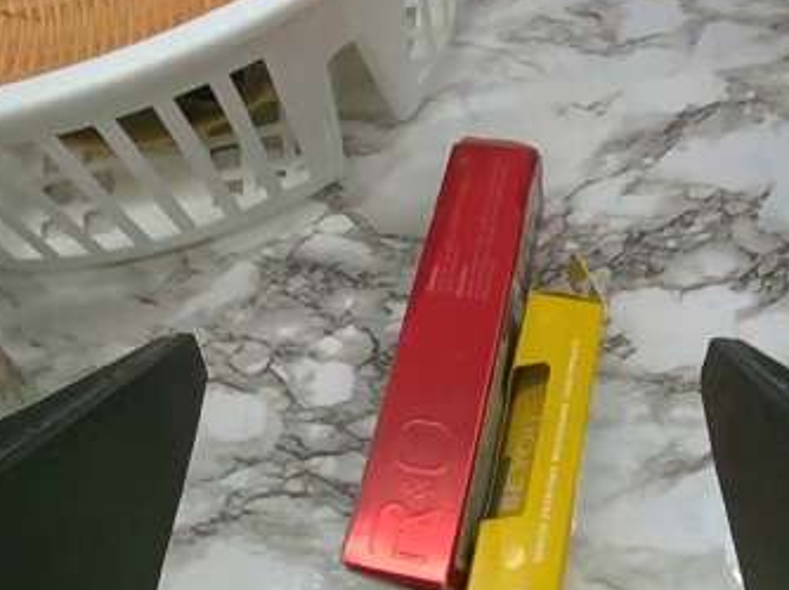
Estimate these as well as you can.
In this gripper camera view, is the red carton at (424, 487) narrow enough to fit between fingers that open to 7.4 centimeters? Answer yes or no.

Yes

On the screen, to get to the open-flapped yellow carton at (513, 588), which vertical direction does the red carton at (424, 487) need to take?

Down

